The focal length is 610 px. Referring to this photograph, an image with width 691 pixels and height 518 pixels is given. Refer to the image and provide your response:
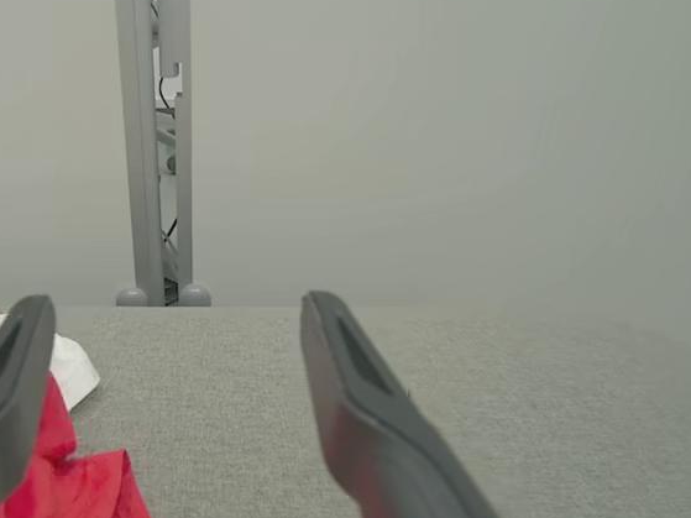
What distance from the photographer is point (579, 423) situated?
349 millimetres

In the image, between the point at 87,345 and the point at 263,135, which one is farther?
the point at 263,135

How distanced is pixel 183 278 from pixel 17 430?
2.142 feet

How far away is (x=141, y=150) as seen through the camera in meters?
0.637

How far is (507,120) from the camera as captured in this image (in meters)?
0.711

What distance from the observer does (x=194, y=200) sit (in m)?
0.676

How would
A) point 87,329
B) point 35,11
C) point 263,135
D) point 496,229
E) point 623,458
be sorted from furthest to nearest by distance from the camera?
point 496,229, point 263,135, point 35,11, point 87,329, point 623,458

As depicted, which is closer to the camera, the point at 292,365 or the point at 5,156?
the point at 292,365

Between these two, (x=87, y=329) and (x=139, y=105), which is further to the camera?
(x=139, y=105)

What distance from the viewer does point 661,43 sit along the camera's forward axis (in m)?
0.713

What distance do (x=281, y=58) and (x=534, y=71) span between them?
259 mm

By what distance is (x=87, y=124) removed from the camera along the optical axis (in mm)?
608

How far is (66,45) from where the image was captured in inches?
22.61

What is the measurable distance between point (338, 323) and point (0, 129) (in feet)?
2.048

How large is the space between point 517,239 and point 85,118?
503 mm

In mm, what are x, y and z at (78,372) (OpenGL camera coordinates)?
(-142, -63, -309)

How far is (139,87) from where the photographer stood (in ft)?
2.010

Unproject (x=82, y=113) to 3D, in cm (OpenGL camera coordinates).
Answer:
(-27.4, 15.8, -60.2)

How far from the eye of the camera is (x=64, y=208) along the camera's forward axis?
63.5 centimetres

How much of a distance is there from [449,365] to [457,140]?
1.236 ft

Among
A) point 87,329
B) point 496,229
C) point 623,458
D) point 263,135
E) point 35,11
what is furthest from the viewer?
point 496,229

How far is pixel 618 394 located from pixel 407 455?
0.340 m

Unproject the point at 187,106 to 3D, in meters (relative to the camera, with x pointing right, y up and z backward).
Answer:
(-0.166, 0.165, -0.635)
